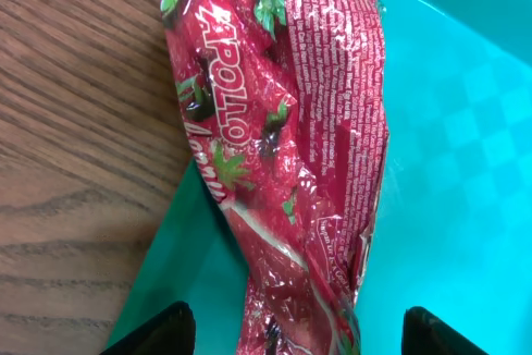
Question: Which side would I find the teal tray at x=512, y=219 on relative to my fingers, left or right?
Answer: right

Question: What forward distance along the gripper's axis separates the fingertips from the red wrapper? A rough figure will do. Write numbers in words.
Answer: twenty-six millimetres

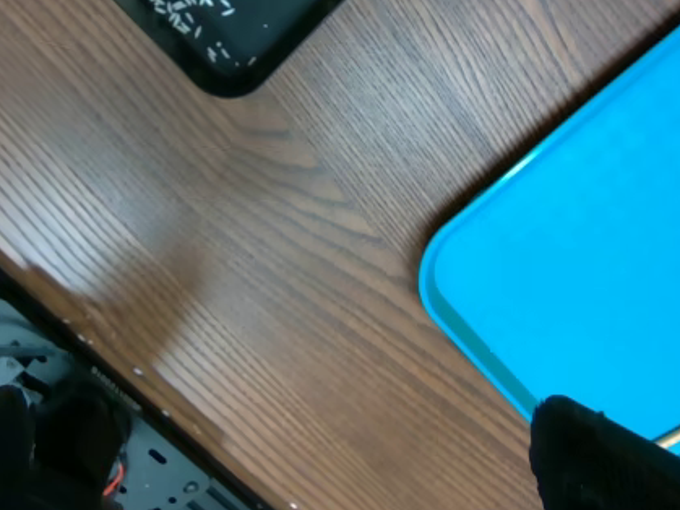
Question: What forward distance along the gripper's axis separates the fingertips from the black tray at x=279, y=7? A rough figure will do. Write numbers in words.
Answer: two hundred fifty-six millimetres

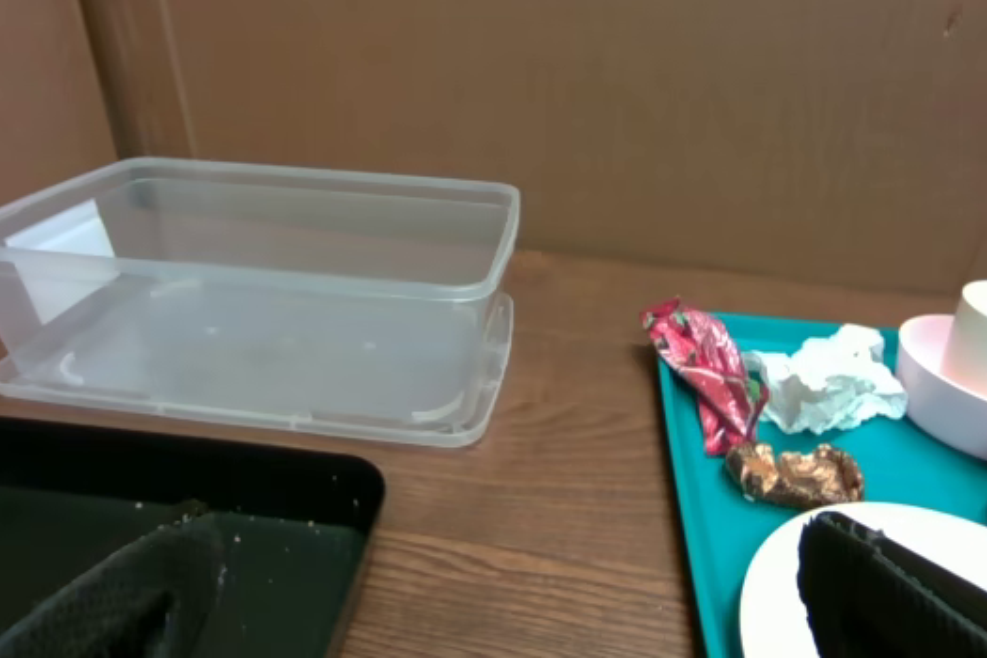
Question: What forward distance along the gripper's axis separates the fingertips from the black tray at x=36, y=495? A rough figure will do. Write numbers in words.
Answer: one hundred sixty-seven millimetres

